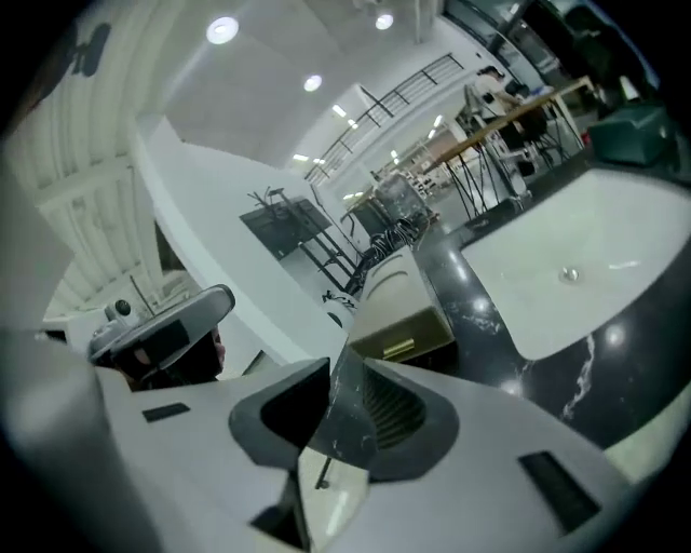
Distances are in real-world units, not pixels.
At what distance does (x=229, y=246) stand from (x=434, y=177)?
6236 millimetres

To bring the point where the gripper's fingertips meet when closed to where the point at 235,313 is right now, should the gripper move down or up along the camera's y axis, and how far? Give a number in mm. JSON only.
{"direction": "down", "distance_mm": 125}

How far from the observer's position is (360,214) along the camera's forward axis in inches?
111.49

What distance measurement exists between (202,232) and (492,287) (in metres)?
0.880

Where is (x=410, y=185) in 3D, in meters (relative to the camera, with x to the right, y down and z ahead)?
(1.016, -1.444, 2.281)

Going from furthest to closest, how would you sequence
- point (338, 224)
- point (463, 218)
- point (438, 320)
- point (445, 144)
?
point (445, 144)
point (338, 224)
point (463, 218)
point (438, 320)

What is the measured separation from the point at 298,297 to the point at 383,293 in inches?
22.53

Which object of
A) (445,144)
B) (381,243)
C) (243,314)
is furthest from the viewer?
(445,144)

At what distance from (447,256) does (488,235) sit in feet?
0.334

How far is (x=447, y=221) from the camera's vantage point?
200.0cm

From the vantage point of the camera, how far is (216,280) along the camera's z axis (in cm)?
57.6

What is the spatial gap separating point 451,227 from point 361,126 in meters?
5.317

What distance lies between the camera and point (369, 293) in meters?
0.285

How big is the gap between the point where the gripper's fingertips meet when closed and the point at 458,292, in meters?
0.214

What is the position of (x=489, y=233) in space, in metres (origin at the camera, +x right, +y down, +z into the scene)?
(0.307, -0.090, 0.275)

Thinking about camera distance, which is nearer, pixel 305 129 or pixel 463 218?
pixel 463 218

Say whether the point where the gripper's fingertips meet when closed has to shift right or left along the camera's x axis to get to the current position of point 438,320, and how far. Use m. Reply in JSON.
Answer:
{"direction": "right", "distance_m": 0.101}

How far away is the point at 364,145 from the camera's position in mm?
4441

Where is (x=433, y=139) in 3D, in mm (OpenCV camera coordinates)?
(2940, -4630, 4137)

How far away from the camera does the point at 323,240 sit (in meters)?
2.099

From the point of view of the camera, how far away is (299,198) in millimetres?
2217

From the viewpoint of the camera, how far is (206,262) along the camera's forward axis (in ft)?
1.780

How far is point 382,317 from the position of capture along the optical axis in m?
0.194

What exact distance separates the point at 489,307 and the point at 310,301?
719 millimetres

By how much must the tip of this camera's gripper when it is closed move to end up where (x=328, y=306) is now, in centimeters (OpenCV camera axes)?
(-13.4, 18.2, 111.6)

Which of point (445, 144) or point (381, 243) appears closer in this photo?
point (381, 243)

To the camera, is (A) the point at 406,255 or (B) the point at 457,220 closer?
(A) the point at 406,255
